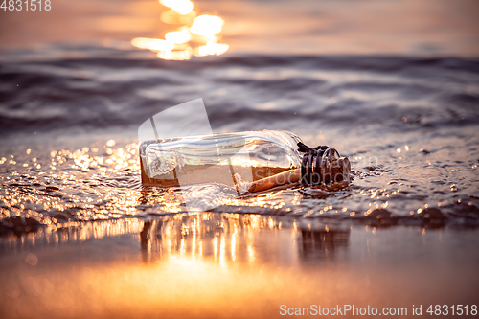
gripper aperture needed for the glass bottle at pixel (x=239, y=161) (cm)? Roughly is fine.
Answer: 5 cm, roughly.
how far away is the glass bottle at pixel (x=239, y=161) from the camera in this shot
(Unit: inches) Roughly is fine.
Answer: About 17 in from the camera.
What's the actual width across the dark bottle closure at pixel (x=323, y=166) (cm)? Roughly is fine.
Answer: I'd put it at 3 cm.
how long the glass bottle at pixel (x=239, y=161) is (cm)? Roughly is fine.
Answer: Approximately 16 cm.
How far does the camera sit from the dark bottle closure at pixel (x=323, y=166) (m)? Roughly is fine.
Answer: Roughly 0.40 m from the viewpoint.
